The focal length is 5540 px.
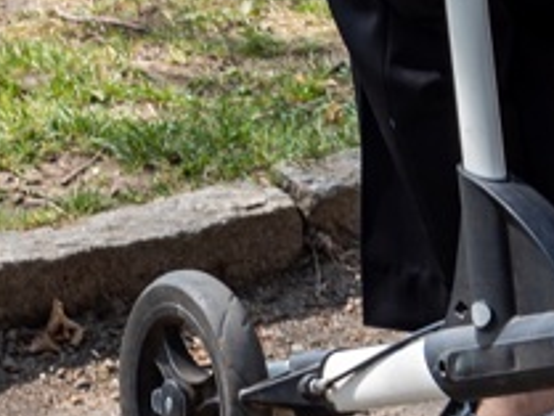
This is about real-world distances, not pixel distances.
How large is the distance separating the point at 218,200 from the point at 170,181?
27cm

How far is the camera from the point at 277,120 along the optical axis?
29.7 ft

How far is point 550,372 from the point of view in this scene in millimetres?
5710

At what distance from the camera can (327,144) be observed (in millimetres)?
8778

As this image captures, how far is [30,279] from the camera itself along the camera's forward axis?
7947mm

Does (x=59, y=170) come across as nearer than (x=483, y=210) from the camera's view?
No

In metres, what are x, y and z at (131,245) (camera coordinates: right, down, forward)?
(-0.21, 0.05, 8.07)

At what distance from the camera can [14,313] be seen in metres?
7.98

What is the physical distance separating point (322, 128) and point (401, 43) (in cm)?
263

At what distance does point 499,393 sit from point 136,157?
289cm

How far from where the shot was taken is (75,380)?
7.86 m

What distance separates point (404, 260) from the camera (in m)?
6.71

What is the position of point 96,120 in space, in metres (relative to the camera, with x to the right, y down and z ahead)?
(-0.29, -0.14, 8.96)

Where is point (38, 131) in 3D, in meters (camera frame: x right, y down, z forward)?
(-0.38, -0.12, 8.88)

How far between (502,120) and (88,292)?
200cm

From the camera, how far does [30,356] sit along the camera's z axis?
26.1ft

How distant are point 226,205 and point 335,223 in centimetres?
28

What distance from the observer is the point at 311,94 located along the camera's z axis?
931cm

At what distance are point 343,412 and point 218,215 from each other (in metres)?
1.77
